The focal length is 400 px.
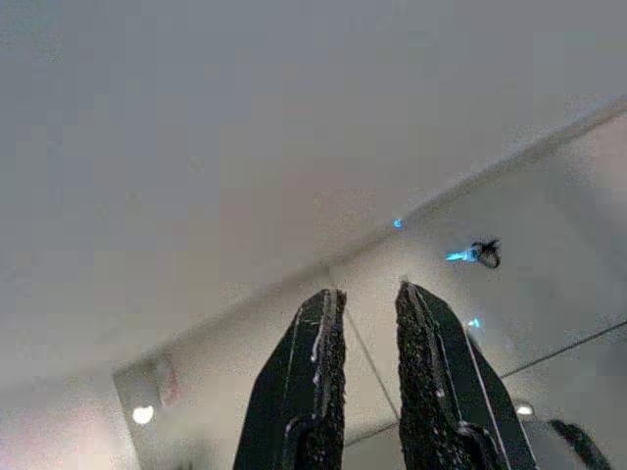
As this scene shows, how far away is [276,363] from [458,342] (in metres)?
0.04

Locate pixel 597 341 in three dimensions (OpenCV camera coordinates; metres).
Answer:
(0.418, 0.165, 0.596)

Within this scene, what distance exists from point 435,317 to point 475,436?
0.03m

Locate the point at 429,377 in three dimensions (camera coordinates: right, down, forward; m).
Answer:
(0.022, 0.029, 0.079)

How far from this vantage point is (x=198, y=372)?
0.79 metres

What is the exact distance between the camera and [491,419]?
6.8 centimetres

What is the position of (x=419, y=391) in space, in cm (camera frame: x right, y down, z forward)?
(2.1, 3.3, 8.3)

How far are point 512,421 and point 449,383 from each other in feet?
0.04

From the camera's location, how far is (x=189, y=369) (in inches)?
31.15

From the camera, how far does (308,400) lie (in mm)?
72

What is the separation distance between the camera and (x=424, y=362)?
8.4 centimetres

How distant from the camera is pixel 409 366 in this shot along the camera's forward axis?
93 mm

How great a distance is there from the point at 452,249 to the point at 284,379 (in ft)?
2.11

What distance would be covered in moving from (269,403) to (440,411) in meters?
0.03

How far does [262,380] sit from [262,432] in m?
0.01

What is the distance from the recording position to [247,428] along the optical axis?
70mm

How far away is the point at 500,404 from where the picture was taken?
71 millimetres

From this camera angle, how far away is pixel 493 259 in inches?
25.96
